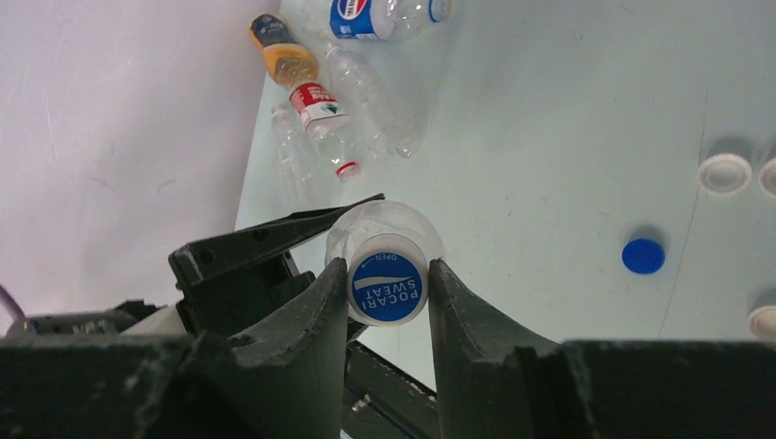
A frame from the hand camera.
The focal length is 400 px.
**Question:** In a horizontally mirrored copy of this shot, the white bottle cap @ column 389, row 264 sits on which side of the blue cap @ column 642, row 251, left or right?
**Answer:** right

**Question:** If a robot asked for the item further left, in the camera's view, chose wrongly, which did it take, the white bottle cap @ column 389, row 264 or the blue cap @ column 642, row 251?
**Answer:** the blue cap

